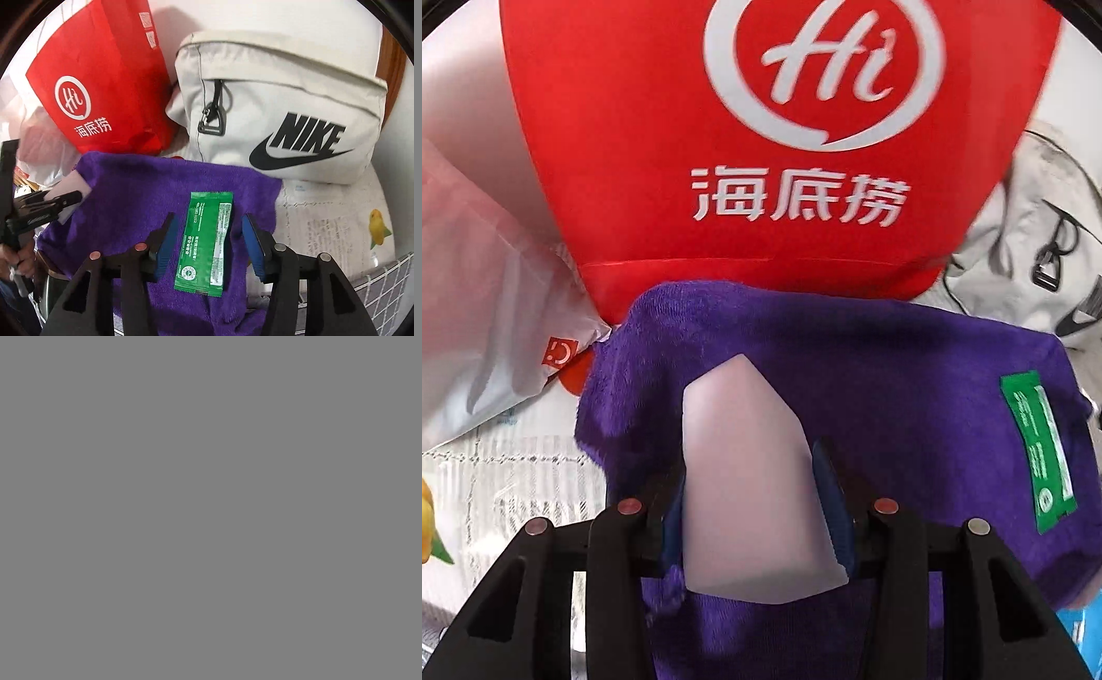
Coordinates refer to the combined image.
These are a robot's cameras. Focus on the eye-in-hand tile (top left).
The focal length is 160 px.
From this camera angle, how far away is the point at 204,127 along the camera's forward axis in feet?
0.595

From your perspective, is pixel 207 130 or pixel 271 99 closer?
pixel 271 99

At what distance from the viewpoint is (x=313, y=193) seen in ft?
0.632

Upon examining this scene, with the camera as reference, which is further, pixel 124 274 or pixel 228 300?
pixel 228 300

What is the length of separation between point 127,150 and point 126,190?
2.63 inches

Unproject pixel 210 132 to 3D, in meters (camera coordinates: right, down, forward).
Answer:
(0.001, -0.050, 0.179)

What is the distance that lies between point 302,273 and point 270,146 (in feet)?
0.438

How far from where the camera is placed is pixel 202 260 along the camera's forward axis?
0.157 m

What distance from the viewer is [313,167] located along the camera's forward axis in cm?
17.0

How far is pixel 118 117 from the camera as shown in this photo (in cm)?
18.6

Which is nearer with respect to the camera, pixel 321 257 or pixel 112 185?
pixel 321 257

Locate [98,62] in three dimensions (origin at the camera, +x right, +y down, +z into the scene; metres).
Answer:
(-0.130, -0.132, 0.116)

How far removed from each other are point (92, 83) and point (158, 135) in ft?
0.430

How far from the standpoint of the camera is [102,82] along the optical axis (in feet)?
0.453

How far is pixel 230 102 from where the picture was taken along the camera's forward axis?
15.7 centimetres

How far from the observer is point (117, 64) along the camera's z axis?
4.90 inches

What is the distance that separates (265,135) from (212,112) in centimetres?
6.4
